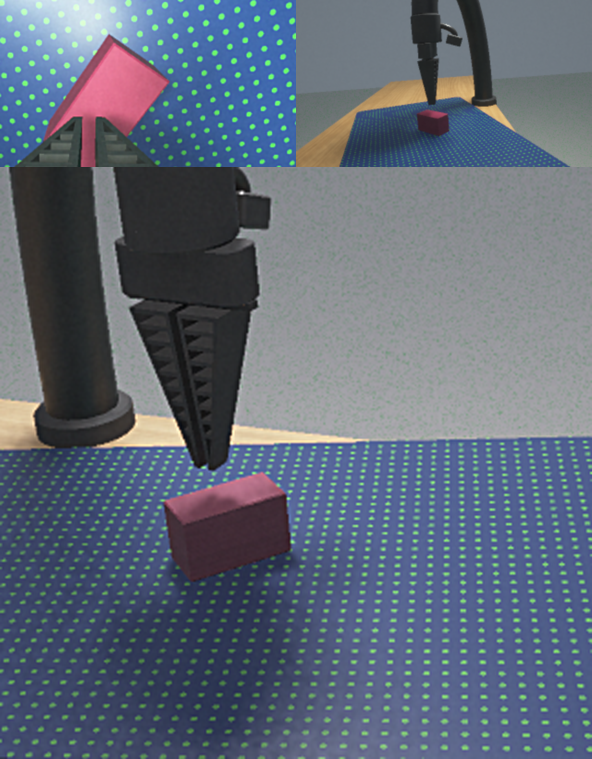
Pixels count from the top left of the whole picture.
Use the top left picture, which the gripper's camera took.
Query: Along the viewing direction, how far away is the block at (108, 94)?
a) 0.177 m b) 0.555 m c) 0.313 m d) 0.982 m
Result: a
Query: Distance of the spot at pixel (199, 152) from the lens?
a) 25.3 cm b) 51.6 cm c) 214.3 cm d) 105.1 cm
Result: a
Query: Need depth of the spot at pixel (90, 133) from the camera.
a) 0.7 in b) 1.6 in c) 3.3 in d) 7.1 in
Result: d
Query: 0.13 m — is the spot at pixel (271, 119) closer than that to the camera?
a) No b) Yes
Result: a
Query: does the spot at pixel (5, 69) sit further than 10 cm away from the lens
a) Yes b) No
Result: a
